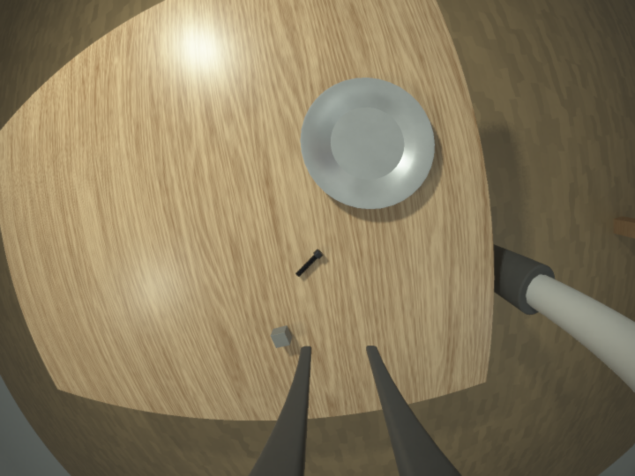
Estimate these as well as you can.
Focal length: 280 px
- How far is the bolt near [310, 262] displaced sideways from the gripper fingers in inches? Round it. Tell me briefly.
- Around 1 inch left.
- What's the lateral misalignment of the plate near [367, 143] relative to the jaws in inches? Round it. Tell me briefly.
- 2 inches right, approximately.
- What lateral correction lines the TCP up with pixel [360, 364] in inches? Round it. Tell me briefly.
- 2 inches right, more or less.
- Determine the displacement, expressed in the gripper frame, that brings the fingertips to pixel [456, 129]. (Unit: inches) Round it. Tell me briefly.
- 7 inches right, 7 inches up and 9 inches forward to get there.
- According to the camera on the gripper, do we move up or down to point at the plate near [367, 143]? Tell me briefly.
- Up, toward the plate near [367, 143].
- Tell me how much farther the gripper must advance to line up with the plate near [367, 143]. (Unit: inches) Round it. Tell me briefly.
- Something like 9 inches.
- The block near [281, 337] closer than 6 inches to the fingertips? Reply YES or NO.
- NO
